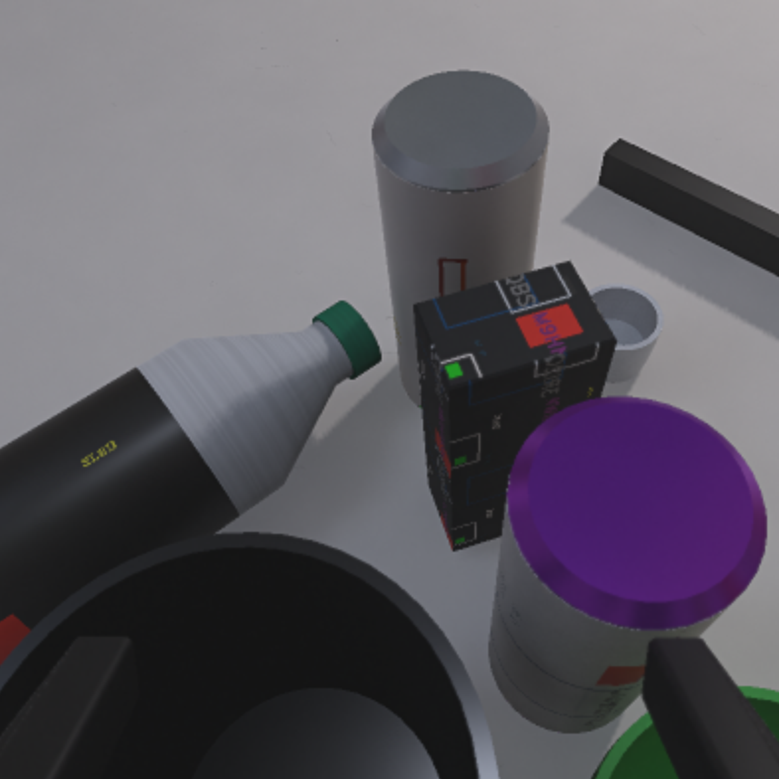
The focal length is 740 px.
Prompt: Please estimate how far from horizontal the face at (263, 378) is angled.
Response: 37 deg

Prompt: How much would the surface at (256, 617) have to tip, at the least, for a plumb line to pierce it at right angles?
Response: 87 deg

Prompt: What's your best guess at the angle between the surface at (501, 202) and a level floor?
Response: 90 deg

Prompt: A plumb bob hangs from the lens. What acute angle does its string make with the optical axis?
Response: 34 deg

